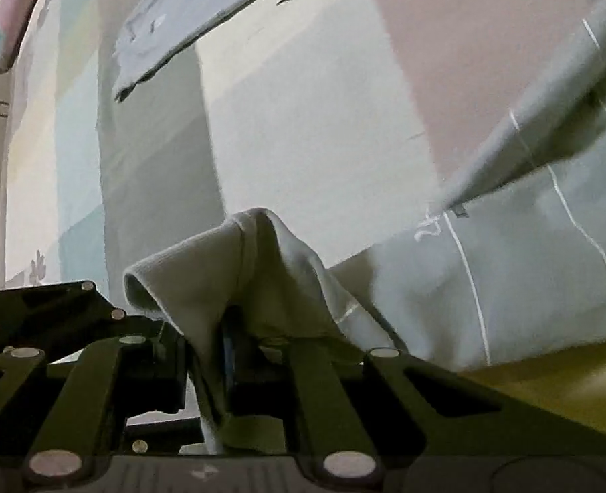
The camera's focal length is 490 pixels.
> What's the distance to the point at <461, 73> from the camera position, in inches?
About 8.3 in from the camera.
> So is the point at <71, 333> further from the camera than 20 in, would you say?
No
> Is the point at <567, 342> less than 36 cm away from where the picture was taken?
Yes
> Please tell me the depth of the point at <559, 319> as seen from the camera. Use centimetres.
I'd say 17.0 cm.
